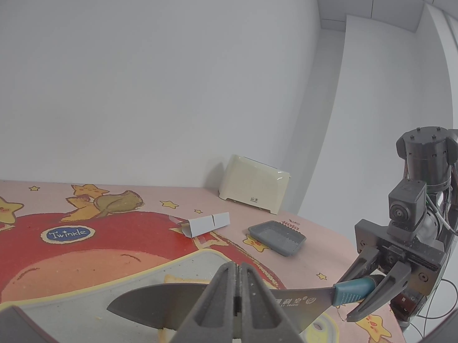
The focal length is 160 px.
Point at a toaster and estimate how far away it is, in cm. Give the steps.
Position in the image: (251, 183)
Edge pixels: (224, 174), (284, 194)
Size in pixels = √((284 − 224)² + (194 − 174)²) = 63 px
True size ≈ 23.3 cm
Depth = focal length × true size ÷ size in pixels = 160 × 23.3 ÷ 63 = 59.2 cm
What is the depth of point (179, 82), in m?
0.380
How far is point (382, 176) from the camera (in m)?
1.056
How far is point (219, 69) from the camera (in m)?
0.477
